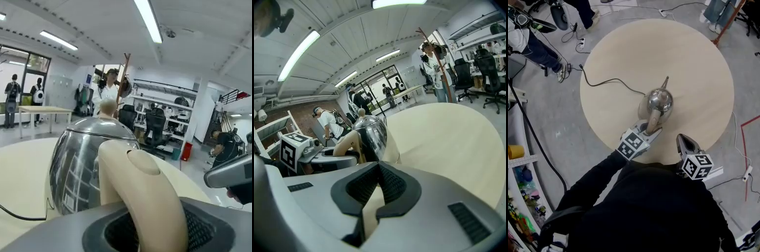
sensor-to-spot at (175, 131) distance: 3.08 metres
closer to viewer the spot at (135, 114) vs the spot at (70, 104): the spot at (135, 114)
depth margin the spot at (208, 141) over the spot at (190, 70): 1.37 metres
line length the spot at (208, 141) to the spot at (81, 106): 6.55 metres
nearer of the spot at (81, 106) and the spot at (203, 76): the spot at (203, 76)
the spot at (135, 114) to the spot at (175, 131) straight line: 1.33 metres
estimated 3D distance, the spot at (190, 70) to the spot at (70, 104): 5.05 metres
